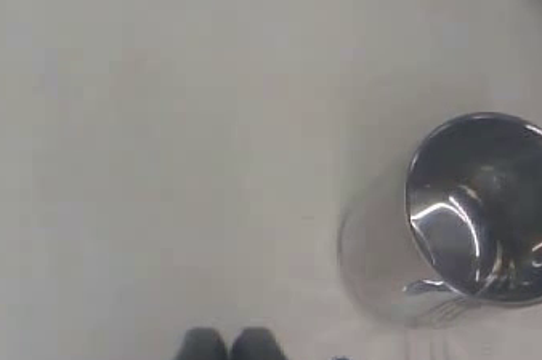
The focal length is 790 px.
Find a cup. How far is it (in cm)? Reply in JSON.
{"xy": [485, 223], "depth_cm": 32.7}
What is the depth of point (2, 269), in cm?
31.3
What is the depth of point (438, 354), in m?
0.33
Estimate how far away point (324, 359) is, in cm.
32.3
